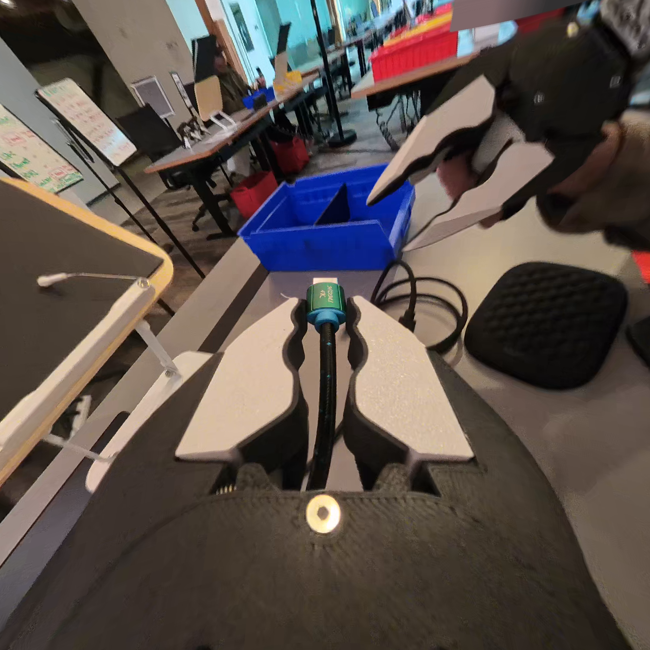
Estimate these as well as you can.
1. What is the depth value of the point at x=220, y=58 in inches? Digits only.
101.6
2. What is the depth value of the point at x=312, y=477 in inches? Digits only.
3.8
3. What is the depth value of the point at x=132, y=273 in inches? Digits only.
13.2
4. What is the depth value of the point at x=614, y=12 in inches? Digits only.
5.9
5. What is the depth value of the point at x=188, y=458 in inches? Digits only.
2.4
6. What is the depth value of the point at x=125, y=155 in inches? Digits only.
53.2
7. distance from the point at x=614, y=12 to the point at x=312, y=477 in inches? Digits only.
11.2
